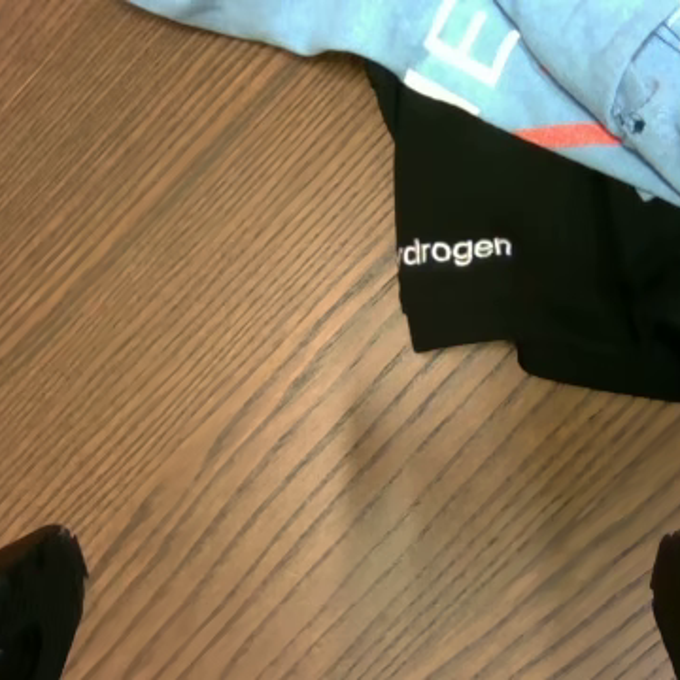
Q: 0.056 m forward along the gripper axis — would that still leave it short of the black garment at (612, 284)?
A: yes
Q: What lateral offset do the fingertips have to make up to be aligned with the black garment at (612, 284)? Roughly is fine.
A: Just about 8 cm to the right.
